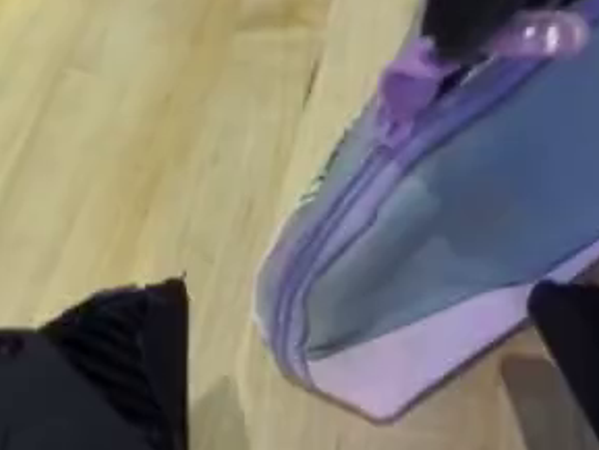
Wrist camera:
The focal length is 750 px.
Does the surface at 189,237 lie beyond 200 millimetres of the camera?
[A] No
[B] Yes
[B]
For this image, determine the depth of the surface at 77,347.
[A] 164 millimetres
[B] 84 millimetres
[A]
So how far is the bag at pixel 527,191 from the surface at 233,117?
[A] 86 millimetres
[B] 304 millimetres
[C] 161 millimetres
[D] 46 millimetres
[C]
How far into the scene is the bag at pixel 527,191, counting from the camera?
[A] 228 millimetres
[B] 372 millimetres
[A]
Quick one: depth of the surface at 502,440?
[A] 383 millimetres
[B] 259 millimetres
[B]
